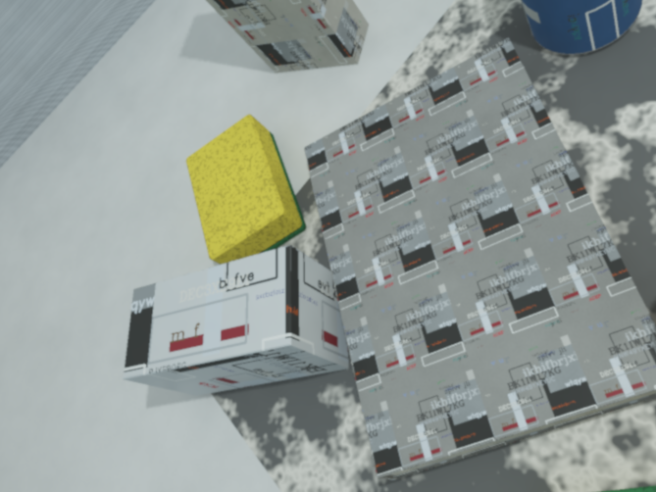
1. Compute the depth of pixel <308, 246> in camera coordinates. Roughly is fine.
The camera's distance to pixel <308, 246> comes out to 451 mm.
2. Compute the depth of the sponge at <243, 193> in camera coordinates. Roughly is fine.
The camera's distance to the sponge at <243, 193> comes out to 458 mm.
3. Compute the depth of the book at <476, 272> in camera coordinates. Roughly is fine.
The camera's distance to the book at <476, 272> comes out to 347 mm.
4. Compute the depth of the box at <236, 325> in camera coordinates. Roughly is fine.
The camera's distance to the box at <236, 325> comes out to 363 mm.
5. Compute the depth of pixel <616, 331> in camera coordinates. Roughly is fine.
The camera's distance to pixel <616, 331> comes out to 296 mm.
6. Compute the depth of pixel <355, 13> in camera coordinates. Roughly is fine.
The camera's distance to pixel <355, 13> comes out to 488 mm.
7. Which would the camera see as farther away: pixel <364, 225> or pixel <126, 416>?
Given pixel <364, 225> and pixel <126, 416>, the farther one from the lens is pixel <126, 416>.
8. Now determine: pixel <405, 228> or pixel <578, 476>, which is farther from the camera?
Out of pixel <405, 228> and pixel <578, 476>, the one further from the camera is pixel <405, 228>.
